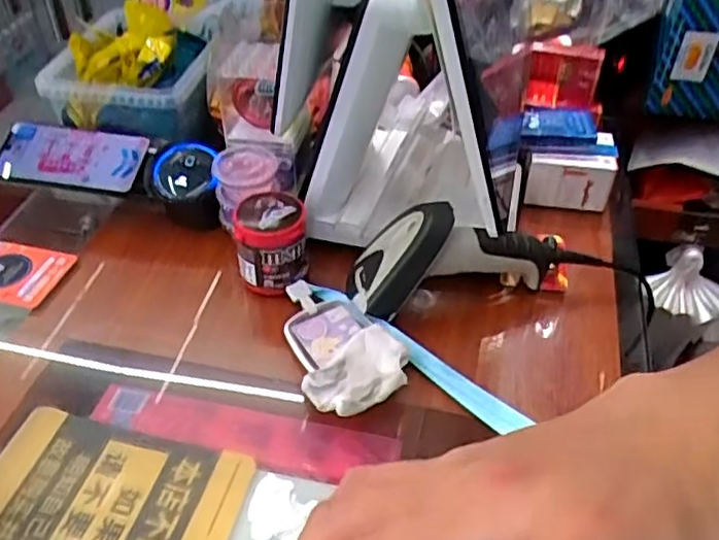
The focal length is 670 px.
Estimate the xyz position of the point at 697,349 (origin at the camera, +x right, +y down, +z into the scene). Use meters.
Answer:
(0.540, 0.127, 1.075)

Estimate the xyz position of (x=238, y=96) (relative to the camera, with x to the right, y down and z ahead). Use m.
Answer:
(-0.116, -0.166, 0.643)

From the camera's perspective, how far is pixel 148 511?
0.511m

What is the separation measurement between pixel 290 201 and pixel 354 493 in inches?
16.79

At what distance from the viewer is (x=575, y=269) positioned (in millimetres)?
635

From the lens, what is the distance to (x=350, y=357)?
21.82 inches

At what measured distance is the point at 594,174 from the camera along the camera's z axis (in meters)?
0.707

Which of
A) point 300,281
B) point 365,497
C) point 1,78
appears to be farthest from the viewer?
point 1,78

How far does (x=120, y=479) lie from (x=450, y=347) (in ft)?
1.067

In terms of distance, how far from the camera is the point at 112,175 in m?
0.659

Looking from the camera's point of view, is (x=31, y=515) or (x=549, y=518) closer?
(x=549, y=518)

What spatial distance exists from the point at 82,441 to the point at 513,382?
0.358 m

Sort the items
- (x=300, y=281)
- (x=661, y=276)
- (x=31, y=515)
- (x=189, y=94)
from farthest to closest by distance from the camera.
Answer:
(x=661, y=276)
(x=189, y=94)
(x=300, y=281)
(x=31, y=515)

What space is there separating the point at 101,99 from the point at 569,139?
1.591 ft

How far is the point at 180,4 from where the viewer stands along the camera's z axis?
2.699 ft

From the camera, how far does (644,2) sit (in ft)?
3.116

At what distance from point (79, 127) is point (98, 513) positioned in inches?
15.77

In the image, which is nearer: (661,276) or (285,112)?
(285,112)

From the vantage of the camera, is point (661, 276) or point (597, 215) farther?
point (661, 276)

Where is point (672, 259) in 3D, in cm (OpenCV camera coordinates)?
(49.0, -1.7, 105.5)

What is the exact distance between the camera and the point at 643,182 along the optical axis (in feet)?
3.282

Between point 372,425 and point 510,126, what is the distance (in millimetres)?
350

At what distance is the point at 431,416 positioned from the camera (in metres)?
0.558
